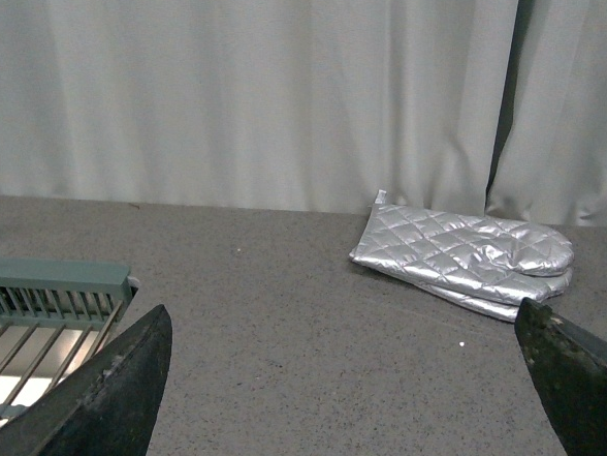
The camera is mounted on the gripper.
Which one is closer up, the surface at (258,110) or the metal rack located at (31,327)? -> the metal rack located at (31,327)
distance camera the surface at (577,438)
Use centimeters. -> 7.9 cm
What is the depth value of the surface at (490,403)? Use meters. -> 0.372 m
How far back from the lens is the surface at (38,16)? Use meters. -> 0.529 m
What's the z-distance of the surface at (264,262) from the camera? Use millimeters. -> 544 mm
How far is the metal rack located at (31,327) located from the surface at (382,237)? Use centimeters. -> 45.0 cm
